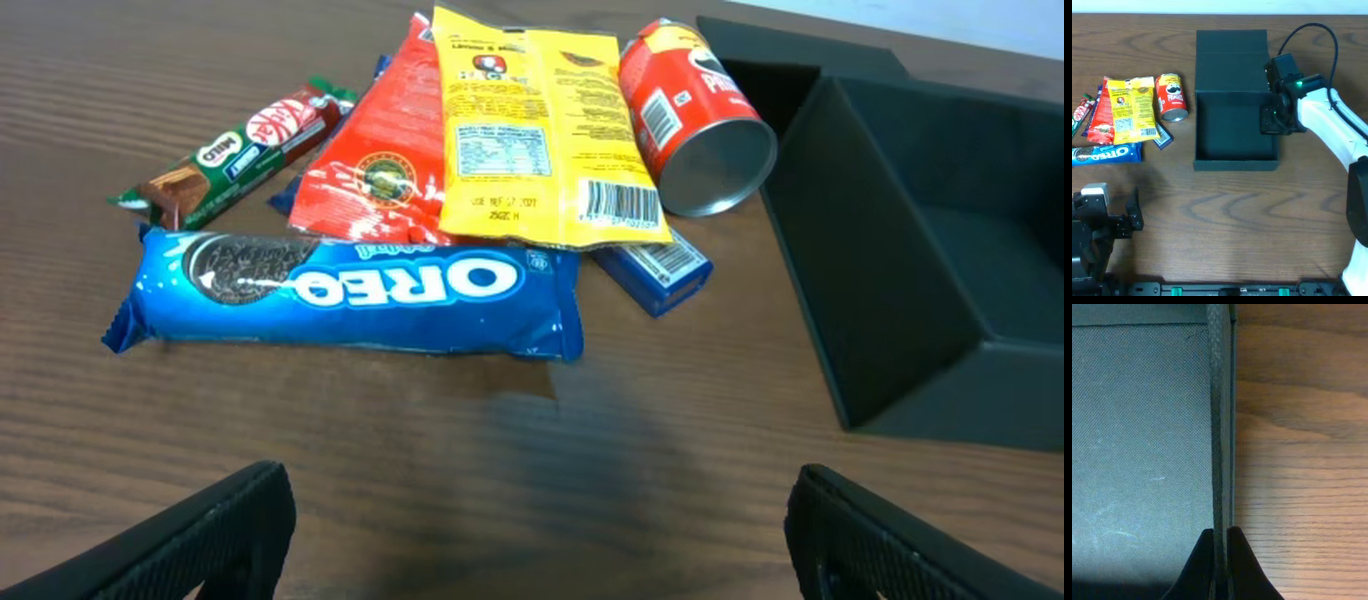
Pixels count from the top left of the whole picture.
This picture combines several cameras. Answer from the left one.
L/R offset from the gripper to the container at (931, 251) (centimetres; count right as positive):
15.7
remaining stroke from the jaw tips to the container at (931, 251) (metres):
0.128
